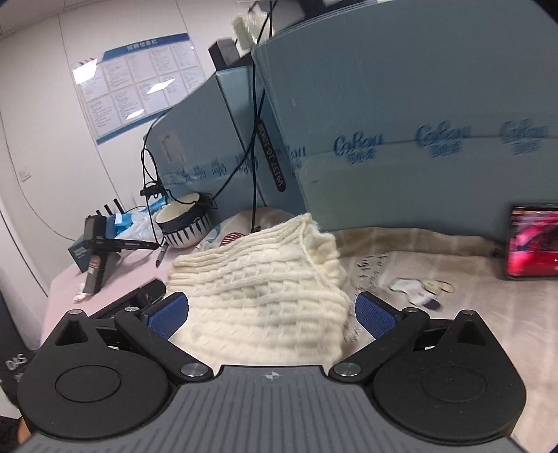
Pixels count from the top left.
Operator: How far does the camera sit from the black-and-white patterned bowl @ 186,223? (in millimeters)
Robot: 488 mm
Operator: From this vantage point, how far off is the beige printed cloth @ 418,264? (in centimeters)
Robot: 22.4 cm
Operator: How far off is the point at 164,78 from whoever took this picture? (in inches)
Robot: 70.3 in
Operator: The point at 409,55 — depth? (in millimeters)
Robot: 159 mm
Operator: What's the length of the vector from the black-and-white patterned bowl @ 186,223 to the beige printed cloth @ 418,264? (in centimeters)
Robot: 41.0 cm
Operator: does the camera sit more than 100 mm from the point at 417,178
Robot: yes
